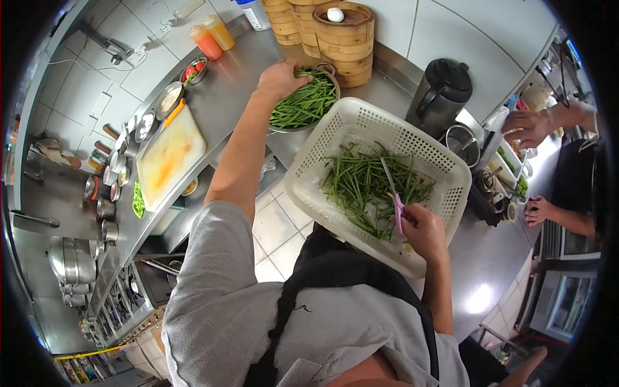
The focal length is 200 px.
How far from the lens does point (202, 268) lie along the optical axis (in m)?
0.18

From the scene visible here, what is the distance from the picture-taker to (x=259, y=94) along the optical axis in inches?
14.39

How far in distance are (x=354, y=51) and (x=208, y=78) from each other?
74.7 cm

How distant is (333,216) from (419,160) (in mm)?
273

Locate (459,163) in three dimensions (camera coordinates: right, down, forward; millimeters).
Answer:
(368, -69, 365)

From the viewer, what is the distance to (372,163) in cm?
49.7

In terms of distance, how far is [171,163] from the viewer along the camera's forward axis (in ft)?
2.07

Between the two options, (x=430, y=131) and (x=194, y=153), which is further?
(x=194, y=153)

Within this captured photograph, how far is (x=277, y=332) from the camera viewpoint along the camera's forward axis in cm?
17.0

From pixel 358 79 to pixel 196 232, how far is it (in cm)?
59.9

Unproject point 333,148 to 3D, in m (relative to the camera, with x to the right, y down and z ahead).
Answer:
(0.070, -0.113, 0.495)

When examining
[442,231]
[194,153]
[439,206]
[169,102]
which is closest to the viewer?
[442,231]

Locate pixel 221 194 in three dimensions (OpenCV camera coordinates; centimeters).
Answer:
(-12.8, 0.3, 28.7)

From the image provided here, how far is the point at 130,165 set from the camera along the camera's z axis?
2.499ft

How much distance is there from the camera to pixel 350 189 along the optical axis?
497mm

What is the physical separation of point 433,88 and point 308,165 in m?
0.34

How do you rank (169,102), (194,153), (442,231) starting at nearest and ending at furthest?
(442,231) → (194,153) → (169,102)

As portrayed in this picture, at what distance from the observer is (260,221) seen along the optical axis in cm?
146.9

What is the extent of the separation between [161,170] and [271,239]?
939mm

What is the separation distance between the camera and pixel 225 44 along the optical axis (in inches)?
28.75

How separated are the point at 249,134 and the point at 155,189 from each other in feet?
1.99
